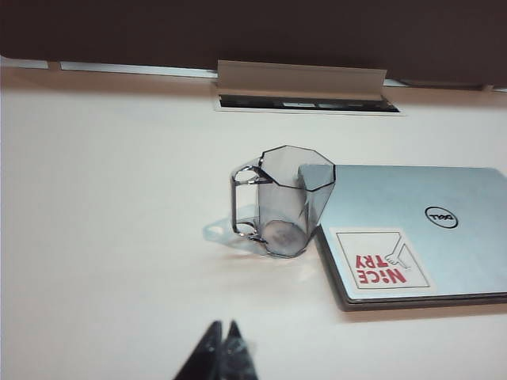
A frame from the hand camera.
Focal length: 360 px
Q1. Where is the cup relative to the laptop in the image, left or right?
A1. Left.

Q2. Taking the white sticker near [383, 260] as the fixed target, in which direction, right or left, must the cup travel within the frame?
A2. Right.

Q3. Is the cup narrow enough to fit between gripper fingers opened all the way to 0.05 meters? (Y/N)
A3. N.

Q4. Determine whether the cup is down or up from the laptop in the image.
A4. Up.

